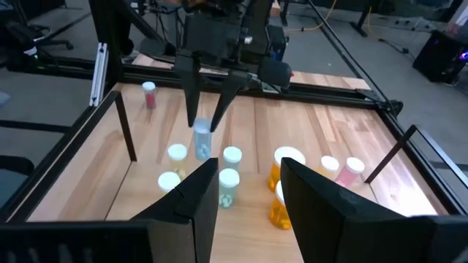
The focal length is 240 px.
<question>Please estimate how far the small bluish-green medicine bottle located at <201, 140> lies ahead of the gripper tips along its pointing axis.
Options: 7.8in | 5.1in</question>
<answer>7.8in</answer>
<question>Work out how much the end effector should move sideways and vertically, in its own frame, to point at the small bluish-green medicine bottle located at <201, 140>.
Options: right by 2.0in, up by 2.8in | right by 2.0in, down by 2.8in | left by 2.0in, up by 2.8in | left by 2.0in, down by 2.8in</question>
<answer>left by 2.0in, down by 2.8in</answer>
